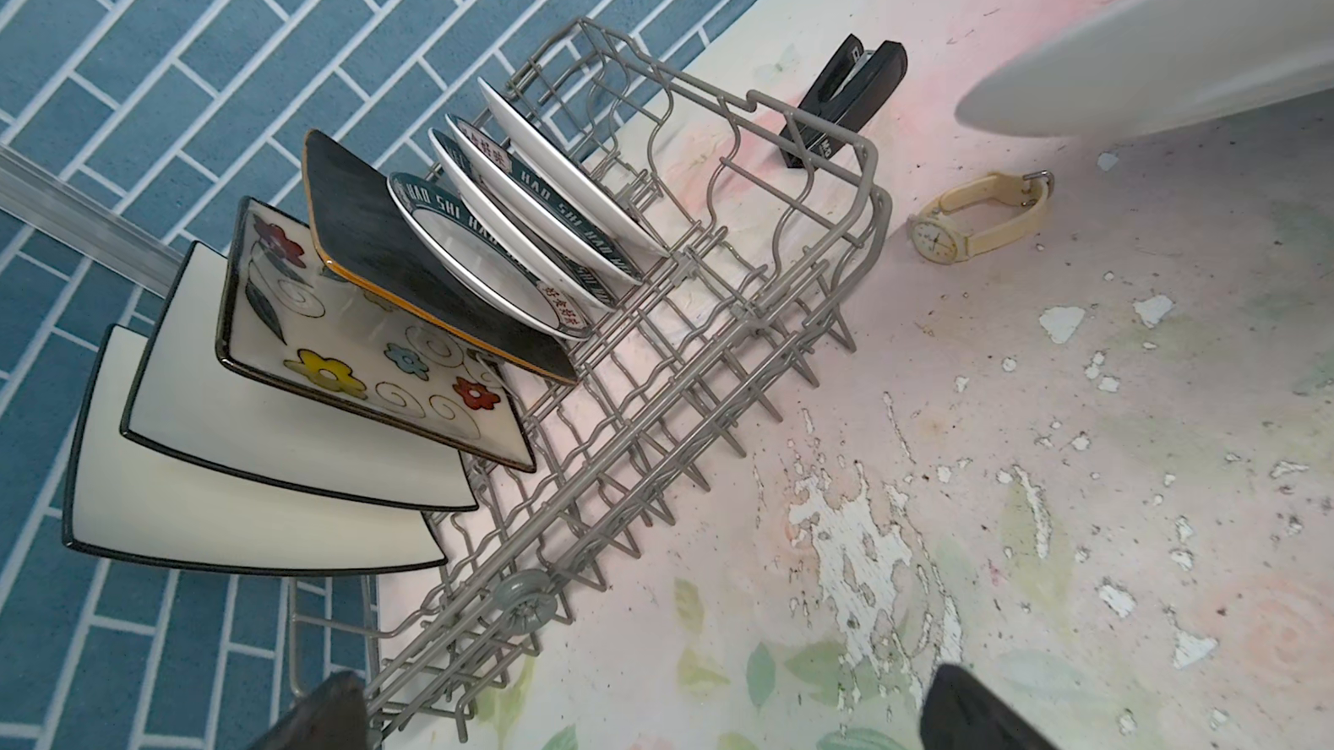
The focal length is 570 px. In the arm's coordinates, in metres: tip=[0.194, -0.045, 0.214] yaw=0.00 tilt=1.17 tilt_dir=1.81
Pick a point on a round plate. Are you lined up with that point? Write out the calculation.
Round plate: at (439, 216)
Going straight down, the gripper lands at: (891, 748)
Gap right in the picture ~ -0.197 m
Gap up in the picture ~ 0.285 m
Picture right, in the arm's axes = (cos(yaw), sin(yaw)) = (cos(0.00), sin(0.00)) = (1.000, 0.000)
Picture up, in the arm's axes = (-sin(yaw), cos(yaw)) = (0.000, 1.000)
Move = gap right * picture right + gap up * picture up = -0.197 * (1.000, 0.000) + 0.285 * (0.000, 1.000) = (-0.197, 0.285) m
Goal = tip + move = (0.194, -0.045) + (-0.197, 0.285) = (-0.003, 0.240) m
Distance to move = sqrt((-0.197)**2 + 0.285**2) = 0.346 m
Lined up (within 0.02 m)? 0.346 >= 0.02, so no
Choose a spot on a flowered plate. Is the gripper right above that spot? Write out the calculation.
Flowered plate: at (310, 335)
Going straight down, the gripper lands at: (891, 748)
Gap right in the picture ~ -0.258 m
Gap up in the picture ~ 0.199 m
Picture right, in the arm's axes = (cos(yaw), sin(yaw)) = (cos(0.00), sin(0.00)) = (1.000, 0.000)
Picture up, in the arm's axes = (-sin(yaw), cos(yaw)) = (0.000, 1.000)
Move = gap right * picture right + gap up * picture up = -0.258 * (1.000, 0.000) + 0.199 * (0.000, 1.000) = (-0.258, 0.199) m
Goal = tip + move = (0.194, -0.045) + (-0.258, 0.199) = (-0.064, 0.154) m
Distance to move = sqrt((-0.258)**2 + 0.199**2) = 0.326 m
Lined up (within 0.02 m)? 0.326 >= 0.02, so no
